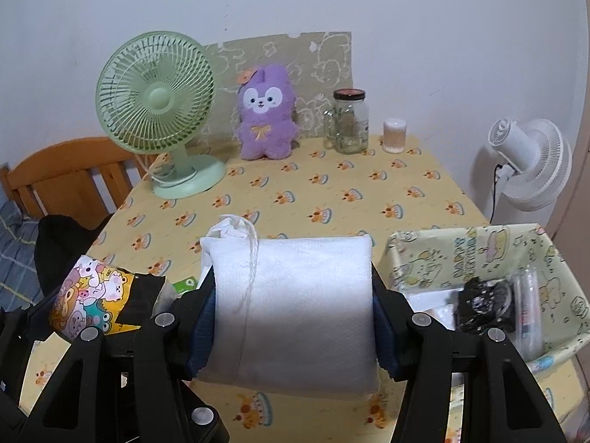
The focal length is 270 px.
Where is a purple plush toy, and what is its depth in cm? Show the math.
Pixel: (267, 130)
Edge pixels: (239, 112), (292, 111)
Span in the image = √((292 - 239)² + (112 - 111)²) = 53 px
Physical span ≈ 12.0 cm
Distance = focal length × physical span / span in the image = 270 × 12.0 / 53 = 61.1 cm
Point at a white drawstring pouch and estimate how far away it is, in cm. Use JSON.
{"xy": [293, 303], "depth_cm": 9.1}
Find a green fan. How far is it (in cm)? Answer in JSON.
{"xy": [155, 87], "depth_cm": 35.4}
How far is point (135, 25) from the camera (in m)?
0.502
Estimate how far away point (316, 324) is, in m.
0.086
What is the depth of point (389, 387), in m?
0.193
